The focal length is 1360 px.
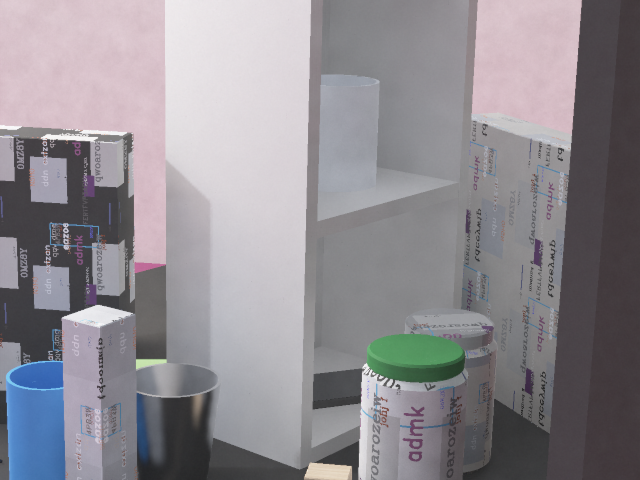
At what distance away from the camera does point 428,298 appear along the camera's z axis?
139.5 centimetres

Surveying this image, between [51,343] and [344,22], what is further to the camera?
[344,22]

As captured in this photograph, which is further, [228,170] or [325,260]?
[325,260]

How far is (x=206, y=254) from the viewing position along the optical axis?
1248mm

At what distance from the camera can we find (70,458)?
1096 millimetres

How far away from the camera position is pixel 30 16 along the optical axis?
460.3 centimetres

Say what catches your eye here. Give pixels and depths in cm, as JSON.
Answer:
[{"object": "mug", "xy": [36, 421], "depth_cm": 111.9}, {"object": "jar", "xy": [413, 409], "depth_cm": 107.4}]

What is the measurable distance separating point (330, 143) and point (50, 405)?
361mm

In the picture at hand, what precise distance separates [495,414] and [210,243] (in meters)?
0.35

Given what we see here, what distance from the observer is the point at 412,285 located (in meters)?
1.41

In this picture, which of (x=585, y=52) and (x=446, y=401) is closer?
(x=585, y=52)

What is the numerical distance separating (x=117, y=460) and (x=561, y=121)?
11.615 ft

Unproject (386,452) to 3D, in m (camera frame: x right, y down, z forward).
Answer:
(0.053, 0.170, 1.091)

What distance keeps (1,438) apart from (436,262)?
46.0cm

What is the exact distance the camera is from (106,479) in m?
1.08

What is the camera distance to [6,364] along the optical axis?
4.232 ft

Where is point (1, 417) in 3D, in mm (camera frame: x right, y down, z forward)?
(-305, 170, 1305)

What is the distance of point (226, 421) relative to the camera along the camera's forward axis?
4.176ft
